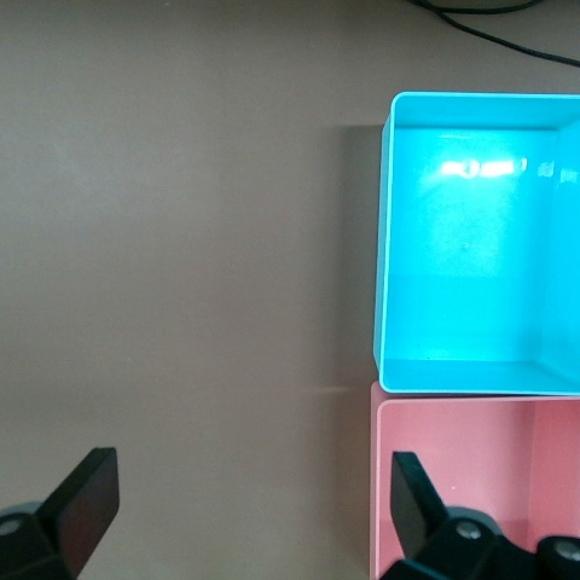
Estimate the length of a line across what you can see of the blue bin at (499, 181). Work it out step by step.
Real size ≈ 32.2 cm
Opposite edges: (491, 392), (504, 94)
Apparent size = √((504 − 491)² + (392 − 94)²) = 298 px
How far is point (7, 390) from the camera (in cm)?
62.6
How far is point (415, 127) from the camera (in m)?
0.581
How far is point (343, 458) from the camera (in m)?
0.632
